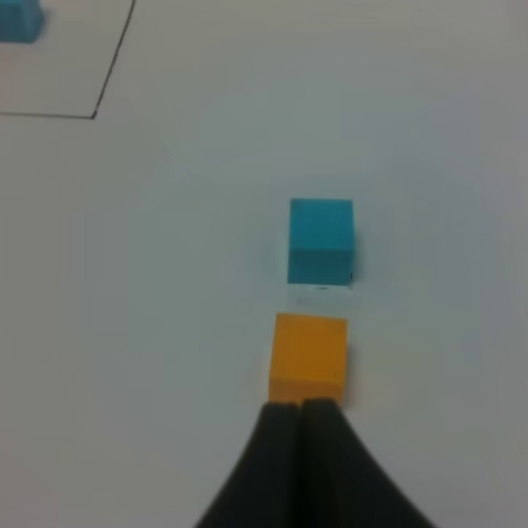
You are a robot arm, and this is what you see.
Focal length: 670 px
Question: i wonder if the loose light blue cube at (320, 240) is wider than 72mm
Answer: nope

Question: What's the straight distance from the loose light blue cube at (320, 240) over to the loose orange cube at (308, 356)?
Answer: 80mm

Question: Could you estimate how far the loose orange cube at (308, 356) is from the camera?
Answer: 361mm

